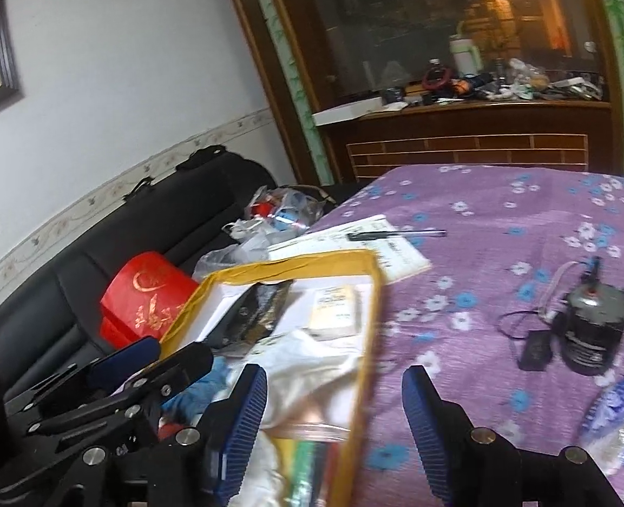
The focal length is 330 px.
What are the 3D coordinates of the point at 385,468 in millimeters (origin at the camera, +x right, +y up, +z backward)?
(49, -146, -189)

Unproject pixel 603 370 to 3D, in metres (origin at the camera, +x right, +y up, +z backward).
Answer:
(0.227, -0.085, -0.172)

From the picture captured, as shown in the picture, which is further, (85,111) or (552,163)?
(85,111)

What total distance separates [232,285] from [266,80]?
1.395 m

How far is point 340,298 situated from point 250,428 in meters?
0.247

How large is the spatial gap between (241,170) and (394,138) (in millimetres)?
670

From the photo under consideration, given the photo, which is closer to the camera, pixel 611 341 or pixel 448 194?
pixel 611 341

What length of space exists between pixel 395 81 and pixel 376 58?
0.459 ft

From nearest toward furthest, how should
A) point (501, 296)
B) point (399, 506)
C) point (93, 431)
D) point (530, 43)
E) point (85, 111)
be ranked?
1. point (93, 431)
2. point (399, 506)
3. point (501, 296)
4. point (530, 43)
5. point (85, 111)

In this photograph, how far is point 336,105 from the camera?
1.450 meters

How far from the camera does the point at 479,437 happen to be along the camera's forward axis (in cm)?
6.8

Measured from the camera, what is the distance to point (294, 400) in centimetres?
20.5

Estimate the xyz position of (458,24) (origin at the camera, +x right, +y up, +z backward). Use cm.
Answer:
(53.3, 89.7, -96.4)

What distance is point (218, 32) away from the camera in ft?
4.903

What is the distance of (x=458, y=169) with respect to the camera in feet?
2.029

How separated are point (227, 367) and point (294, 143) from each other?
1.548m

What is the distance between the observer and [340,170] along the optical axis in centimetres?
152.5

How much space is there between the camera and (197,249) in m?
1.224

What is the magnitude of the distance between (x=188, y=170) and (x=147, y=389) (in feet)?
4.513

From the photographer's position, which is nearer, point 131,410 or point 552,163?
point 131,410

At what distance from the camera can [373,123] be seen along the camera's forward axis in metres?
1.260

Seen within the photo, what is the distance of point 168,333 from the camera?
0.346 metres

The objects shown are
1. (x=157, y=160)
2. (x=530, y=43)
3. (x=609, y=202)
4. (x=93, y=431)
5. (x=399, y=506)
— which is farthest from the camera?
(x=157, y=160)
